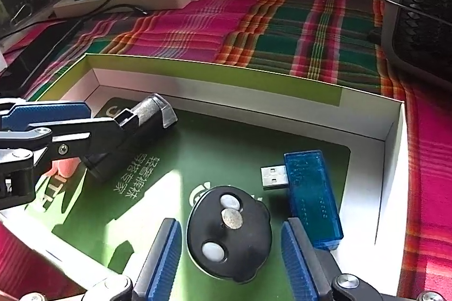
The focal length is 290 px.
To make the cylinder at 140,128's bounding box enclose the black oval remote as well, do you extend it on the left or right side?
right
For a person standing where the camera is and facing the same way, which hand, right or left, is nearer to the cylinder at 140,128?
left
